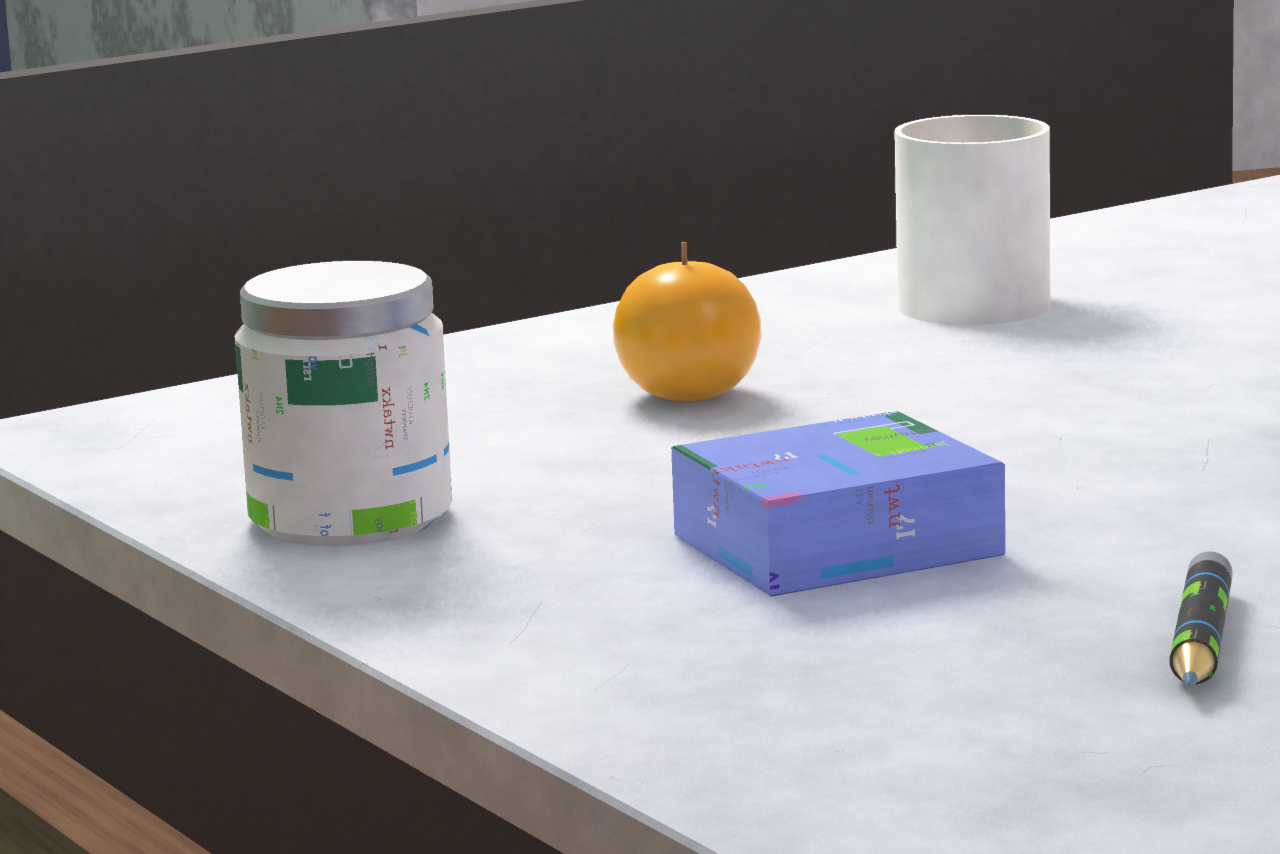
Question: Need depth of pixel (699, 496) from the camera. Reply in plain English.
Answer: It's 1.3 meters away.

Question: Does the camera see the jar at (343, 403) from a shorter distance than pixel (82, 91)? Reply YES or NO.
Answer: YES

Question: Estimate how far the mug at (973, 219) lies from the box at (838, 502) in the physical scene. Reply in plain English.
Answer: Close to 0.4 meters.

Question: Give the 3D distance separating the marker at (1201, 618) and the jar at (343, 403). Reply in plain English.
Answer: About 0.4 meters.

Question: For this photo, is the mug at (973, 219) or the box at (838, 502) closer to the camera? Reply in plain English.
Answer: That would be the box.

